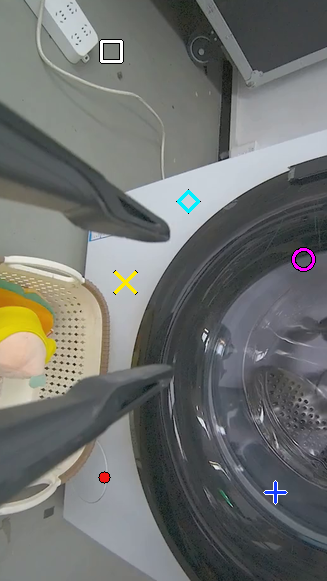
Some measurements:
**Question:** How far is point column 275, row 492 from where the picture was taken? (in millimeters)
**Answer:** I'd say 337 mm.

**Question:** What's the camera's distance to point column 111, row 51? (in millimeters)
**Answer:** Around 774 mm.

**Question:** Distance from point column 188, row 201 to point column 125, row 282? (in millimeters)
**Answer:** 169 mm

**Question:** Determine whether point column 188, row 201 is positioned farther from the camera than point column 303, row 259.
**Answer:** yes

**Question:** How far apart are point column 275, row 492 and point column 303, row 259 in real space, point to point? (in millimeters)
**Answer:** The distance is about 282 mm.

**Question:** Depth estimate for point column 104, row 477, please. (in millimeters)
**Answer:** 485 mm, roughly.

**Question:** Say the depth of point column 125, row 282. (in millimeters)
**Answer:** 533 mm, roughly.

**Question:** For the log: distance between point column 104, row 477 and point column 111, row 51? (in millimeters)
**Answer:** Just about 936 mm.

